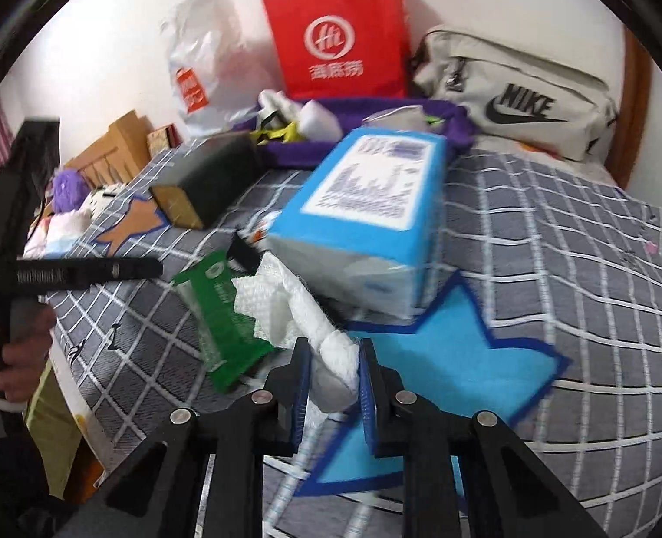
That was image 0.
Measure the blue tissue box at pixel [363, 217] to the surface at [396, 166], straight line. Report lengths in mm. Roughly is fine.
59 millimetres
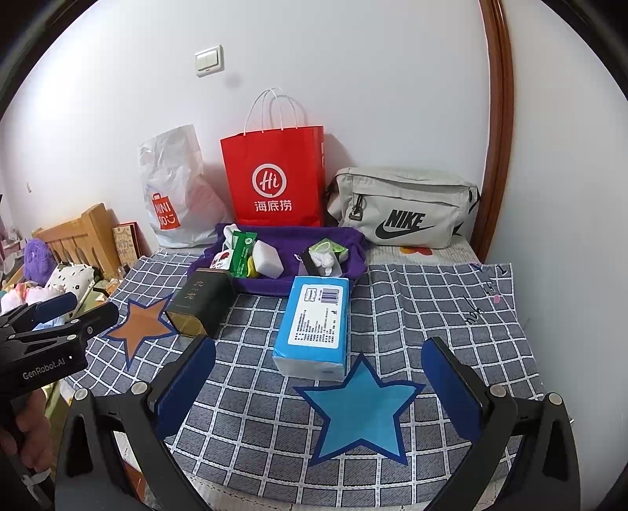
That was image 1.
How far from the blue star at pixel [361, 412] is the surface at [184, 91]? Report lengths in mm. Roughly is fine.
877 millimetres
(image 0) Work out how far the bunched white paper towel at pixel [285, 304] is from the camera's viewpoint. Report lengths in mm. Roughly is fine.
127 millimetres
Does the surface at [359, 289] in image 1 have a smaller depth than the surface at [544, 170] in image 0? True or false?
False
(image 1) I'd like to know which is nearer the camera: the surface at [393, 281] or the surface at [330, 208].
The surface at [393, 281]
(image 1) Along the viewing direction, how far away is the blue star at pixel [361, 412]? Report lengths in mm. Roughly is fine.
261 millimetres
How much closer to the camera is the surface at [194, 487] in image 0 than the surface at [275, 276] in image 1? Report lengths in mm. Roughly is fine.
433 millimetres
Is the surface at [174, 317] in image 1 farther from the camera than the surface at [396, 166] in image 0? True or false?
True
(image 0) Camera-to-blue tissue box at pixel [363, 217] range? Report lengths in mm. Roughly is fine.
145 millimetres
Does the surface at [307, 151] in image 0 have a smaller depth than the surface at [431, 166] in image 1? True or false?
True
